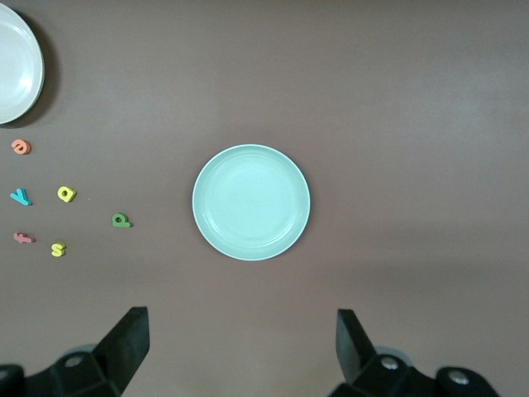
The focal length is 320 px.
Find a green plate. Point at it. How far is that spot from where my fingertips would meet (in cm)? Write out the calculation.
Where the fingertips would meet: at (245, 316), depth ≈ 16.4 cm
Green plate: at (250, 192), depth ≈ 55.3 cm
Forward = object depth - fingertip depth = 55.3 - 16.4 = 38.9 cm
Right of the fingertips ≈ -1.6 cm
Down from the fingertips ≈ -7.3 cm
Distance = sqrt(forward^2 + right^2 + down^2) = sqrt(38.9^2 + (-1.6)^2 + (-7.3)^2) = 39.6 cm
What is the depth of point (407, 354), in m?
0.586
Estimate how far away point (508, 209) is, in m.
0.543
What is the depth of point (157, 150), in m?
0.557
